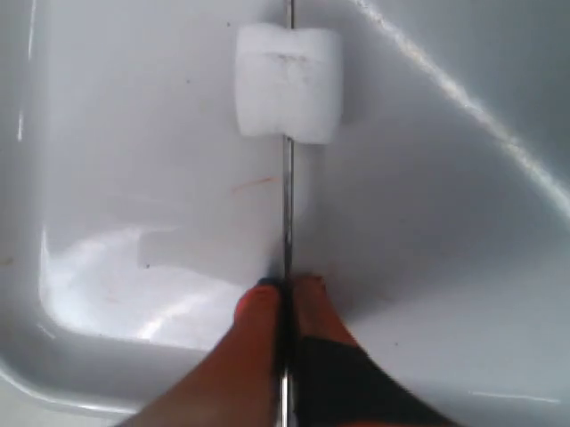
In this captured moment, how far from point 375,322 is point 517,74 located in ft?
0.26

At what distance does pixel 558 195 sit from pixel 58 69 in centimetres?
13.8

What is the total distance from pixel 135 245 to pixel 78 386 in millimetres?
44

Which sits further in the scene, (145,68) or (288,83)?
(145,68)

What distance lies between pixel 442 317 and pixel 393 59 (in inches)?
2.91

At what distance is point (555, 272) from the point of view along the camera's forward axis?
0.12 m

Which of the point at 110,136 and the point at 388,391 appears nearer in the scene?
the point at 388,391

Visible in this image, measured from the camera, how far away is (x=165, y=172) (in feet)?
0.40

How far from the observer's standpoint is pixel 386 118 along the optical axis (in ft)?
0.39

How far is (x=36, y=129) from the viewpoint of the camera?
0.12 m

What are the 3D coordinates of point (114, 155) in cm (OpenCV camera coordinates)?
(-4.7, -1.1, 12.2)

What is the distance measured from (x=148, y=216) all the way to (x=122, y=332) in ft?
0.12

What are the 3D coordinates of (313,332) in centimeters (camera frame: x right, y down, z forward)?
(0.6, 2.8, 8.7)

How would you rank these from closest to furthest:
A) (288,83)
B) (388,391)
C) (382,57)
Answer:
(388,391), (288,83), (382,57)

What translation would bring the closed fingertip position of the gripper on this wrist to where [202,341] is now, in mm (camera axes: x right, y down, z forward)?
(-26, 12, 12)

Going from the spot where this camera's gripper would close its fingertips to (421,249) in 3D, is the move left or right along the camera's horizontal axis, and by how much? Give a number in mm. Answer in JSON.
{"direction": "right", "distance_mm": 37}

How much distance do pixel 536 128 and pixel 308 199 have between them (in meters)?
0.06

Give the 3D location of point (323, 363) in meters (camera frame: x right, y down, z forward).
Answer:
(0.007, 0.030, 0.077)

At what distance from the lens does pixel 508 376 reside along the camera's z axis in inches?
5.12

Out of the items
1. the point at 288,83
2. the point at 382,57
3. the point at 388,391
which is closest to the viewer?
the point at 388,391

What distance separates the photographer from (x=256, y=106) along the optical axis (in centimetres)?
9.4

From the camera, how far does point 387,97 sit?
0.381 ft

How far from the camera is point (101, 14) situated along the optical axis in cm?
11.4

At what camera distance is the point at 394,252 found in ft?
0.41

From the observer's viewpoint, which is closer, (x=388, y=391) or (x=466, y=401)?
(x=388, y=391)

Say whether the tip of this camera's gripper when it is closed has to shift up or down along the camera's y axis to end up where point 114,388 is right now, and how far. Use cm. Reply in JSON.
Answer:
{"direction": "down", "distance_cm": 2.5}

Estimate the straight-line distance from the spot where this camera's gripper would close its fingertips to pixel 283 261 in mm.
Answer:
14
